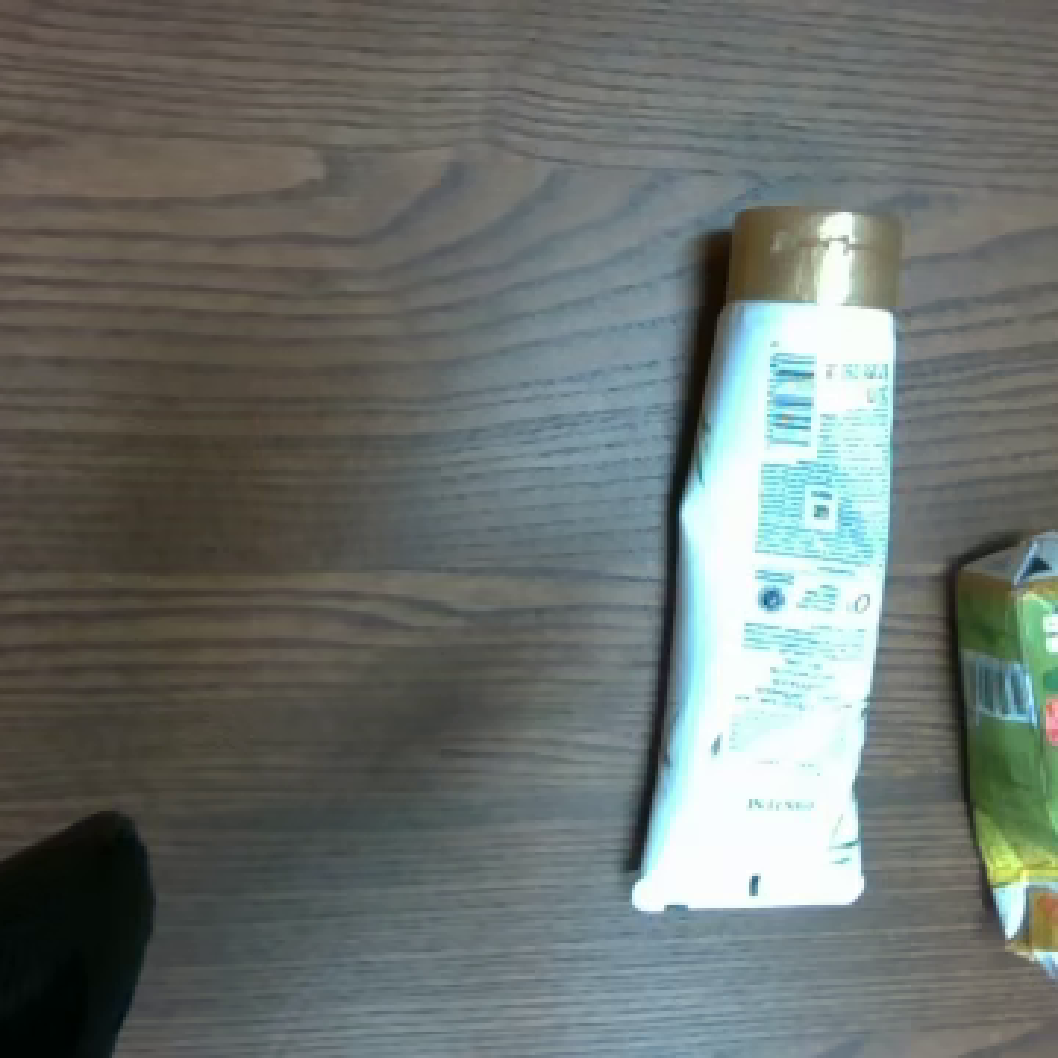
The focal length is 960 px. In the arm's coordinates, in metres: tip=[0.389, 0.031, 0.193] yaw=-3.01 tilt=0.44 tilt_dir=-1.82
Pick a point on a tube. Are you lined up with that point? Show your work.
Tube: pixel (750, 847)
Where the gripper would land: (515, 608)
Gap right in the picture ~ 0.069 m
Gap up in the picture ~ -0.070 m
Picture right, in the arm's axes = (cos(yaw), sin(yaw)) = (cos(-3.01), sin(-3.01)) = (-0.991, -0.131)
Picture up, in the arm's axes = (-sin(yaw), cos(yaw)) = (0.131, -0.991)
Move = gap right * picture right + gap up * picture up = 0.069 * (-0.991, -0.131) + (-0.070) * (0.131, -0.991) = (-0.078, 0.060) m
Goal = tip + move = (0.389, 0.031) + (-0.078, 0.060) = (0.311, 0.091) m
Distance to move = sqrt((-0.078)**2 + 0.060**2) = 0.098 m
Lined up (within 0.02 m)? 0.098 >= 0.02, so no
